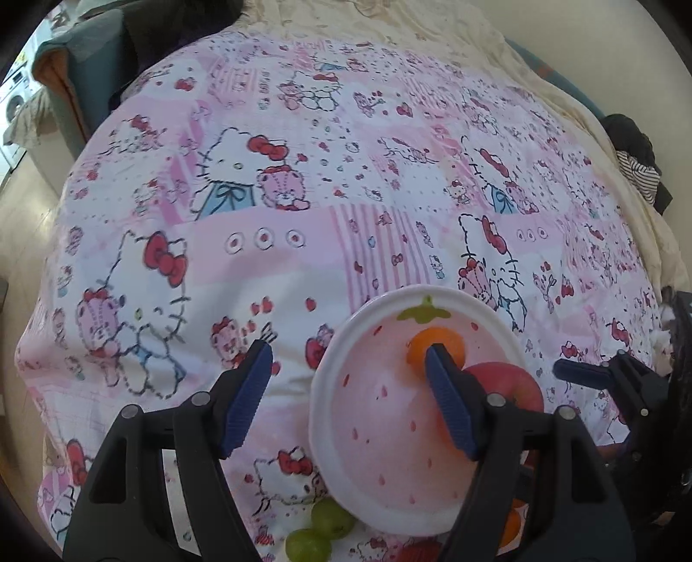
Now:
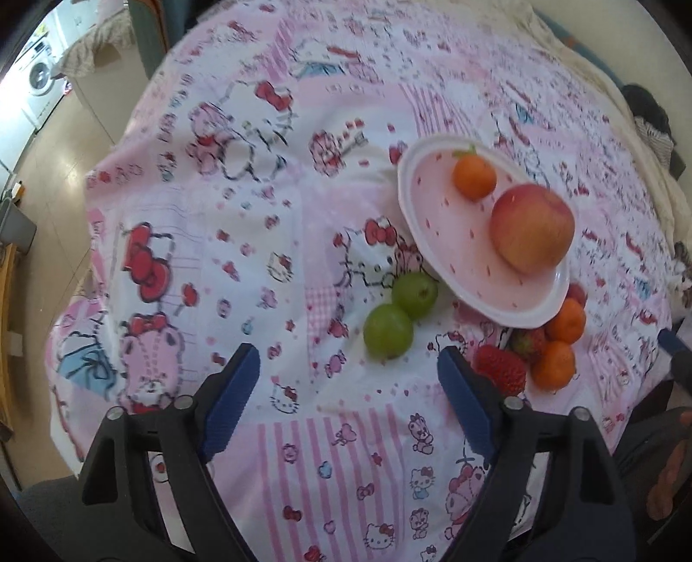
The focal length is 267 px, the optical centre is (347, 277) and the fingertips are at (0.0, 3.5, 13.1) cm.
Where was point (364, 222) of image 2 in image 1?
[276, 452]
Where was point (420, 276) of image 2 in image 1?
[336, 510]
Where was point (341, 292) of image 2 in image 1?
[260, 517]
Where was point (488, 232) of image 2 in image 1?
[435, 421]
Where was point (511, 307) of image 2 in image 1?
[451, 499]
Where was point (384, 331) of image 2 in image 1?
[301, 555]
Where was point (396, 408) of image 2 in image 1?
out of view
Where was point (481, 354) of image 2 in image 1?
[403, 556]
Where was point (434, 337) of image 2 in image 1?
[356, 545]
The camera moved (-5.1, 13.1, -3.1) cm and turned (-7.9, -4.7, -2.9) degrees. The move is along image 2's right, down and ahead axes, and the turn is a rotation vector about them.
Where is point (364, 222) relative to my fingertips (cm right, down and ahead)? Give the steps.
Same point in image 1: (276, 452)
Lens distortion: too large to triangulate
Estimated depth ≈ 19.1 cm
Right of the camera = (x − centre x) × depth / focal length = (364 − 347) × 19.1 / 267 = 1.2 cm
Down from the camera = (y − centre y) × depth / focal length = (222 − 277) × 19.1 / 267 = -3.9 cm
Offset = (right, down, depth) − fingertips = (1.2, -3.9, 19.1) − (0.0, 3.5, 13.1) = (1.2, -7.4, 6.0) cm
Would closing now pinch that exact spot? no
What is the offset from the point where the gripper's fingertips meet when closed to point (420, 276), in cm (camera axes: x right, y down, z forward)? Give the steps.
Same point in image 1: (336, 510)
Lens distortion: too large to triangulate
Estimated depth ≈ 17.1 cm
Right of the camera = (x − centre x) × depth / focal length = (420 − 347) × 17.1 / 267 = 4.7 cm
Down from the camera = (y − centre y) × depth / focal length = (276 − 277) × 17.1 / 267 = -0.1 cm
Offset = (right, down, depth) − fingertips = (4.7, -0.1, 17.1) − (0.0, 3.5, 13.1) = (4.7, -3.6, 4.0) cm
Would closing now pinch that exact spot? no
